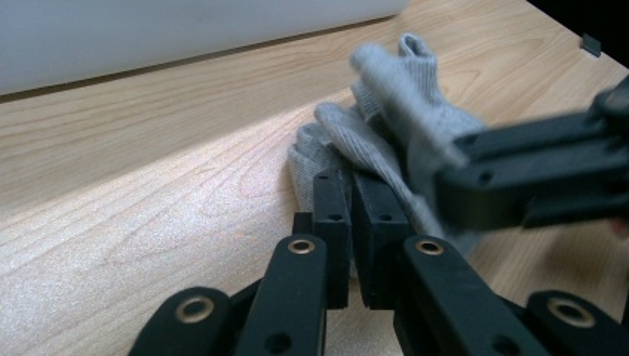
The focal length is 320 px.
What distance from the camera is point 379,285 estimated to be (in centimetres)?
7.3

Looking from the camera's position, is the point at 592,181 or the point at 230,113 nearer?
the point at 592,181

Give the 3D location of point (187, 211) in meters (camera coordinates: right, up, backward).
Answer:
(-0.041, -0.011, -0.106)

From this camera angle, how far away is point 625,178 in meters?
0.07

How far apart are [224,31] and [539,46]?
29.9 centimetres

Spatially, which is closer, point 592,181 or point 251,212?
point 592,181

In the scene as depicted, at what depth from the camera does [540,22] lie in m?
0.34

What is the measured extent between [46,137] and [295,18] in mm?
122

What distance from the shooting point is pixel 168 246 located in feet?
0.32

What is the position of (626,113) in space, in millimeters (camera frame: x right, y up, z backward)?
(77, 16, -78)

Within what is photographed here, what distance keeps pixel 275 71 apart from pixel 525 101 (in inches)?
7.11

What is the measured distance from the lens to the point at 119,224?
9.7cm

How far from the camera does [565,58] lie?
11.82 inches

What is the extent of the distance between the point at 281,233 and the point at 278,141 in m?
0.04

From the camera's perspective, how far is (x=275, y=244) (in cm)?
10.9

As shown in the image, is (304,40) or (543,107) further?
(543,107)

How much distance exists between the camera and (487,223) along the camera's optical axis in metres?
0.09

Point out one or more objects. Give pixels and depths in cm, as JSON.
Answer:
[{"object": "grey sock", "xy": [384, 141], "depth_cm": 9.7}]
